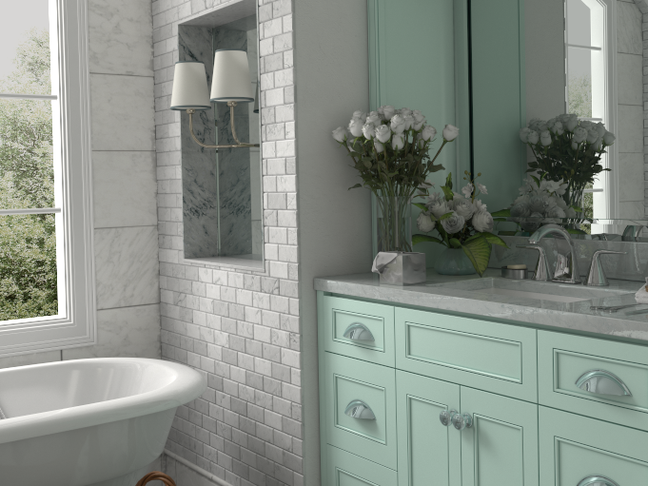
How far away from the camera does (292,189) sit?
3171mm

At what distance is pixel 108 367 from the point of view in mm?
3627

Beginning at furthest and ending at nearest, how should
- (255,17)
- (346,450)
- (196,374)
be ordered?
1. (255,17)
2. (196,374)
3. (346,450)

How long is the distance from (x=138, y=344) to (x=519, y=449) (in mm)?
2200

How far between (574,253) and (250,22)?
1.74 m

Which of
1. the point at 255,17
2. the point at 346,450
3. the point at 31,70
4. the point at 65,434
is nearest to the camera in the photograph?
the point at 65,434

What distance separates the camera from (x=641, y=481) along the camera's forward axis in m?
2.15

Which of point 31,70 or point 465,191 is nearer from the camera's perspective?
point 465,191

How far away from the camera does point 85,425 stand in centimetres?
281

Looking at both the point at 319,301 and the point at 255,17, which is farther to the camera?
the point at 255,17

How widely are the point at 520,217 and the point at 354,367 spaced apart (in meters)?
0.89

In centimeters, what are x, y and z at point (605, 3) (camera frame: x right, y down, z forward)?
(99, -84, 295)

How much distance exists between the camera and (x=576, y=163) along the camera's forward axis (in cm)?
309

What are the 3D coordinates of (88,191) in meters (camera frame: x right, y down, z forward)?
(-1.10, -0.24, 3.91)

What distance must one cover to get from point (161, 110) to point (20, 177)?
5236 millimetres

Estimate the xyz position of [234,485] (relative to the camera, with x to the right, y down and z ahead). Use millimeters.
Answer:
(-385, 1040, 3658)

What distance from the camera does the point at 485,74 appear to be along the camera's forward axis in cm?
342

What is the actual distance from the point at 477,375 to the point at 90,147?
7.27 feet

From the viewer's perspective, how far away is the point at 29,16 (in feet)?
28.5

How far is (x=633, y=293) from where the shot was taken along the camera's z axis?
2.62 m

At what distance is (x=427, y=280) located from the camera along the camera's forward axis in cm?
308

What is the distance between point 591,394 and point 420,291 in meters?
0.68

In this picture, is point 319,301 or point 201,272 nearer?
point 319,301
